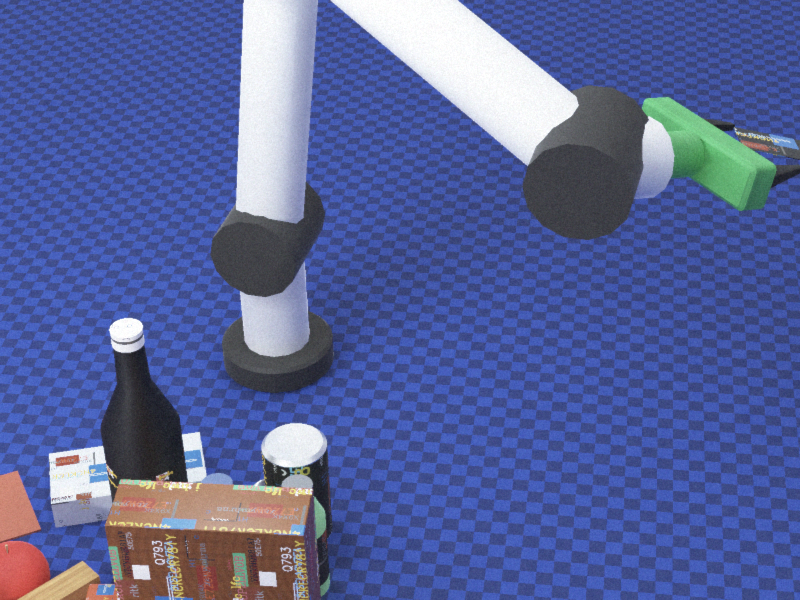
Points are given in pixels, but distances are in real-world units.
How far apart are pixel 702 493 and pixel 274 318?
0.513 meters

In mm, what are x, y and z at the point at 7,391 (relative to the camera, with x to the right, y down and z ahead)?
(-456, 106, 1959)

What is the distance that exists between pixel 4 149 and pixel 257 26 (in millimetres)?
827

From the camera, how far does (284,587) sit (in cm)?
146.2

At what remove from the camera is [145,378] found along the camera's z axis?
1573mm

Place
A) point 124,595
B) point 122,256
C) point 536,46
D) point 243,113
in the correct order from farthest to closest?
1. point 536,46
2. point 122,256
3. point 243,113
4. point 124,595

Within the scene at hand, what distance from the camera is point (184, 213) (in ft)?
7.411

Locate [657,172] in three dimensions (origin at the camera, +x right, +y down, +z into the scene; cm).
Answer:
(23.3, -11.5, 152.7)

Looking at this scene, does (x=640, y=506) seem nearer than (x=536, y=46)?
Yes

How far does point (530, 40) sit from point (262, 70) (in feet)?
3.265

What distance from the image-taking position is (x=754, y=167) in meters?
1.539

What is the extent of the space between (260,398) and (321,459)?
27.6 centimetres

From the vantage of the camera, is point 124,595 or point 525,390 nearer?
point 124,595

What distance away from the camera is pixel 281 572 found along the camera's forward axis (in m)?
1.452

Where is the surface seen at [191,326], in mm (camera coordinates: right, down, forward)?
(-254, 32, 2054)

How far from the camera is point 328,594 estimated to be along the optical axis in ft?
5.530

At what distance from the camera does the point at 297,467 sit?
1.665 m

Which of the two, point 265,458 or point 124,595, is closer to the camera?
point 124,595

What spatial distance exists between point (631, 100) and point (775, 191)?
0.794 m

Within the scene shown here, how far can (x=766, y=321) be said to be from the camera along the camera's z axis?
203.5cm

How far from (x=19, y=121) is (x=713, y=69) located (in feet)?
3.402

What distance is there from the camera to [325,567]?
1.670m

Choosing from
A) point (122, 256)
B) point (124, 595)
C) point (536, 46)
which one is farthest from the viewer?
point (536, 46)
